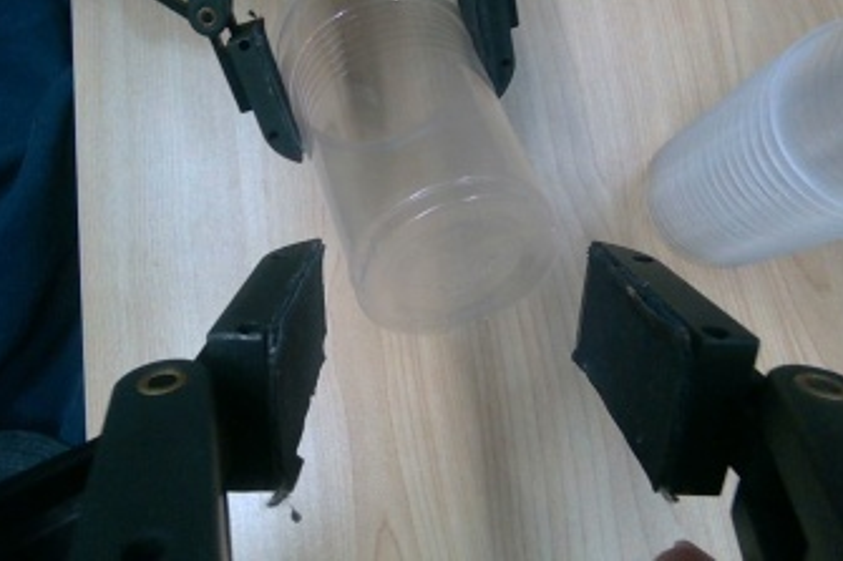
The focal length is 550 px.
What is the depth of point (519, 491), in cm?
24.2
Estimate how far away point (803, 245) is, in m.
0.211
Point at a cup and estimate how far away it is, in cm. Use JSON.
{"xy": [439, 205], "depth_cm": 11.3}
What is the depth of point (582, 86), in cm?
27.9
